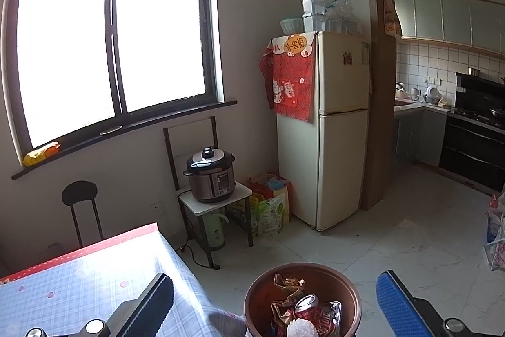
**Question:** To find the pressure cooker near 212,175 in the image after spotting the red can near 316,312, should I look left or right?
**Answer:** left

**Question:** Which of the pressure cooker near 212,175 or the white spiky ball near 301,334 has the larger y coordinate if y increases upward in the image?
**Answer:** the pressure cooker

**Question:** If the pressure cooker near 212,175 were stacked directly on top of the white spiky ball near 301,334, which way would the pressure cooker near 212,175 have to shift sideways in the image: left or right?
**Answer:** right

